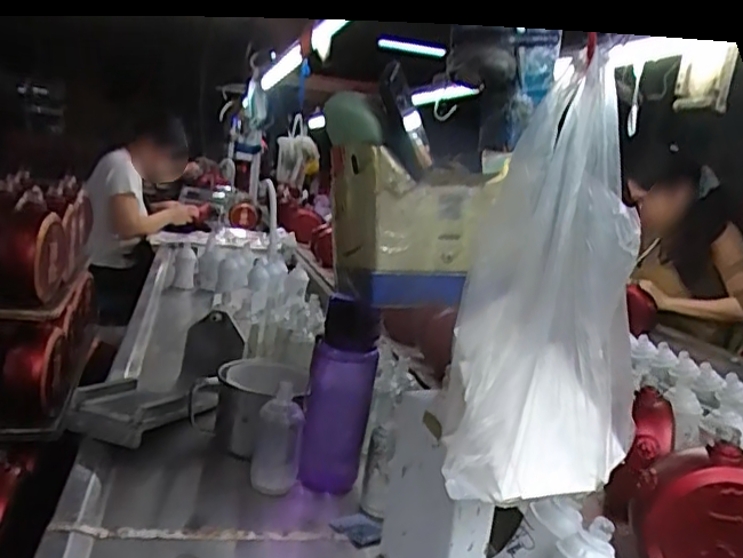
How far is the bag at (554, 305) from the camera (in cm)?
48.8
